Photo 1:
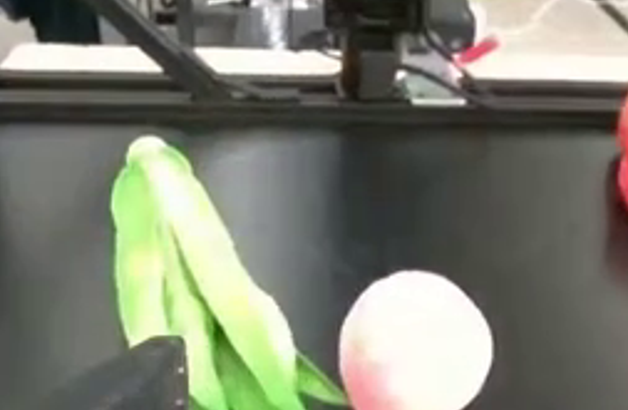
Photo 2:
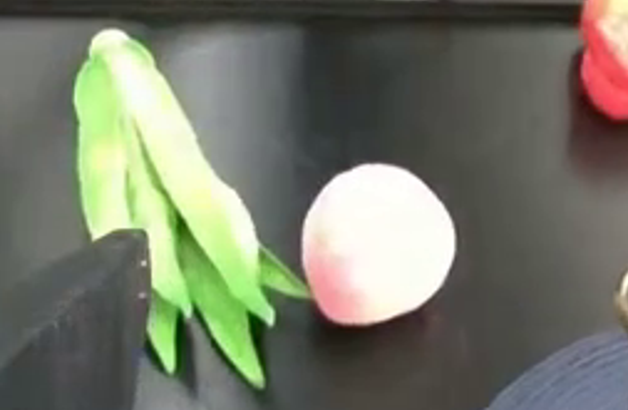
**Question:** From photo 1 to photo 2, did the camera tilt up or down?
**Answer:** down

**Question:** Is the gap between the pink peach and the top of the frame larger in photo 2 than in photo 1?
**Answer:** no

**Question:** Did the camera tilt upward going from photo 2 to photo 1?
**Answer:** yes

